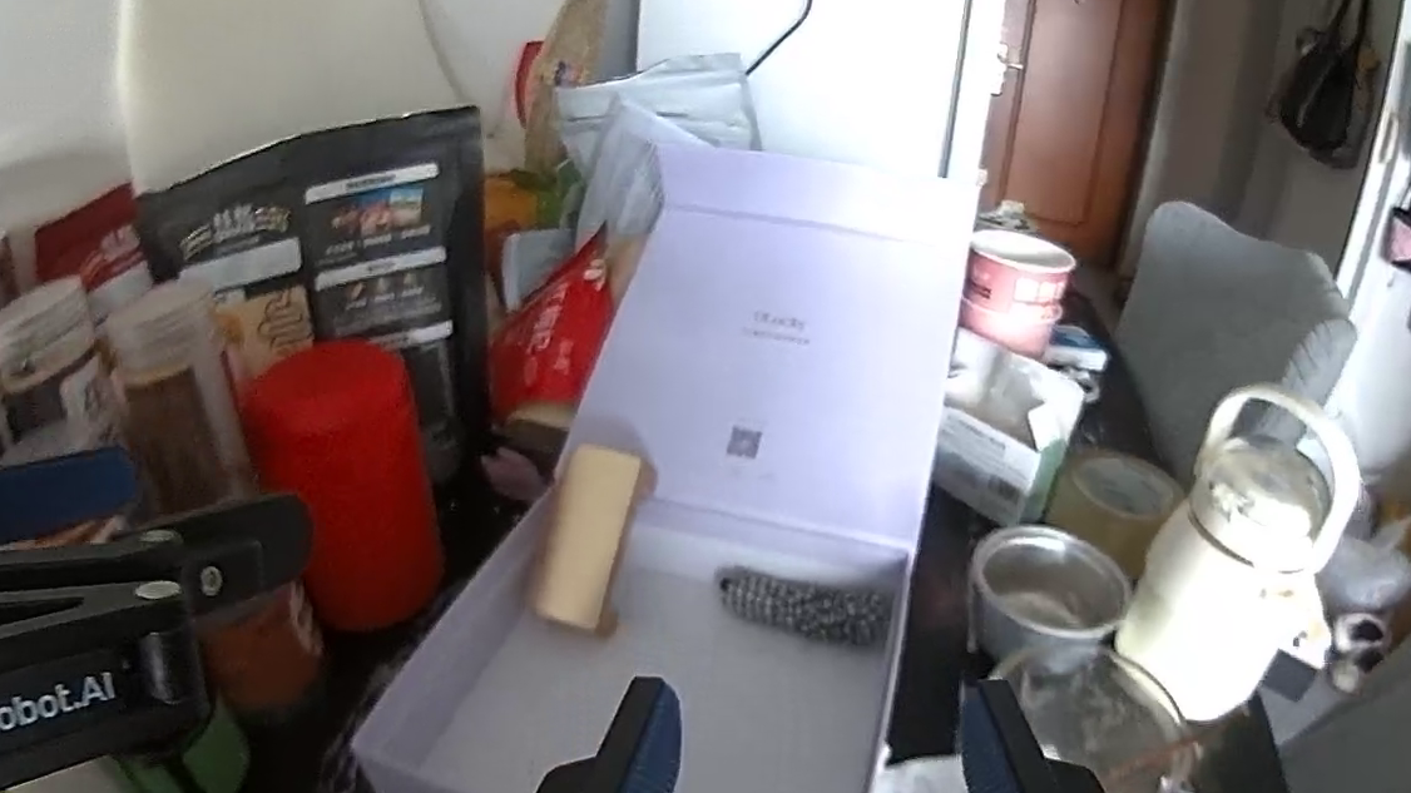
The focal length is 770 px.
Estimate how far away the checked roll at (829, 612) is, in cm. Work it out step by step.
Real span: about 9.9 cm
Endpoints: (720, 595), (890, 622)
Span in pixels = sqrt((890 - 720)^2 + (622 - 595)^2) = 172 px
Distance from the camera = focal length * real span / span in pixels = 770 * 9.9 / 172 = 44.3 cm
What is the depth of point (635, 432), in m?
0.460
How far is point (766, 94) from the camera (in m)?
0.962
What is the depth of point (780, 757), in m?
0.372
